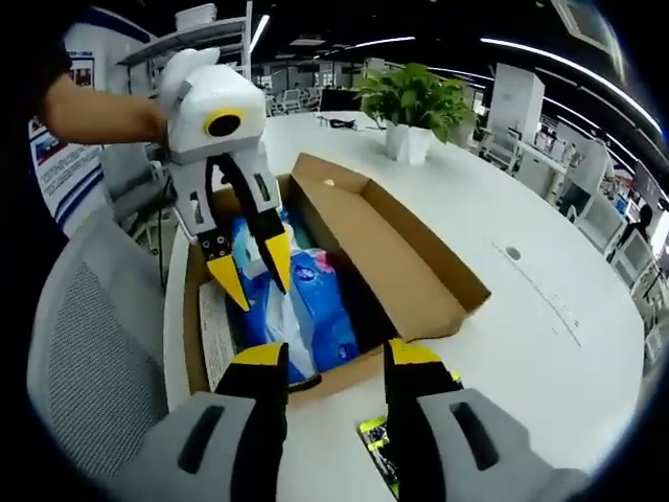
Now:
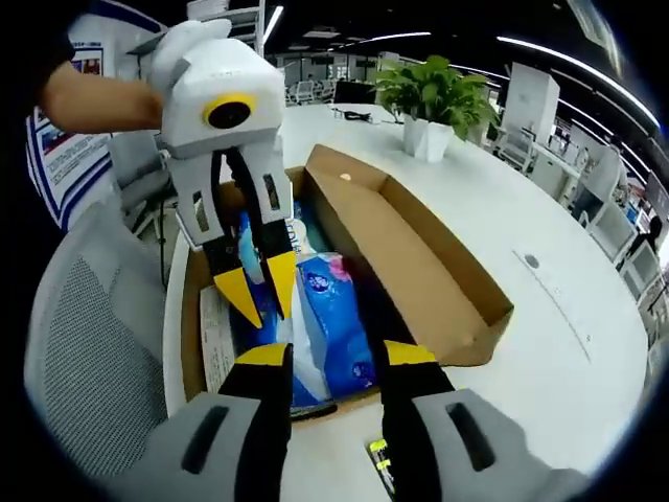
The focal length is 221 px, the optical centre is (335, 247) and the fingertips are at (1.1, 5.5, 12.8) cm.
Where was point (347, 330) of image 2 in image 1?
[332, 314]
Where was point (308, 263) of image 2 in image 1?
[296, 257]
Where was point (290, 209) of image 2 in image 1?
[279, 204]
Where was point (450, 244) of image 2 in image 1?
[428, 240]
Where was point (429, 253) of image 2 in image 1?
[408, 248]
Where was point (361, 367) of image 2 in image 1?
[346, 349]
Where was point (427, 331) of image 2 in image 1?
[403, 314]
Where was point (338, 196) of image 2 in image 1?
[321, 199]
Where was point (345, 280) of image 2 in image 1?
[329, 272]
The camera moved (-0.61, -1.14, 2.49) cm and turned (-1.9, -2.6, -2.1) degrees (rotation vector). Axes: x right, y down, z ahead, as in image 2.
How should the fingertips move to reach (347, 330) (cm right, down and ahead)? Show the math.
Same point in image 1: (332, 314)
Lens distortion: too large to triangulate
Estimated depth ≈ 15.3 cm
Right of the camera ≈ 0.9 cm
Down from the camera ≈ 6.1 cm
Offset = (right, down, depth) - fingertips = (0.9, 6.1, 15.3) - (1.1, 5.5, 12.8) = (-0.2, 0.6, 2.5) cm
Is that point where the fingertips would close? no
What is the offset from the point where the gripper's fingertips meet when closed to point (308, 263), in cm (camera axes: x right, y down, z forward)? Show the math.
Same point in image 1: (296, 257)
Lens distortion: too large to triangulate
Estimated depth ≈ 18.9 cm
Right of the camera = (x - centre x) · depth / focal length = (308 - 335) · 18.9 / 221 = -2.3 cm
Down from the camera = (y - centre y) · depth / focal length = (263 - 247) · 18.9 / 221 = 1.4 cm
Offset = (right, down, depth) - fingertips = (-2.3, 1.4, 18.9) - (1.1, 5.5, 12.8) = (-3.4, -4.1, 6.1) cm
Is that point where the fingertips would close? no
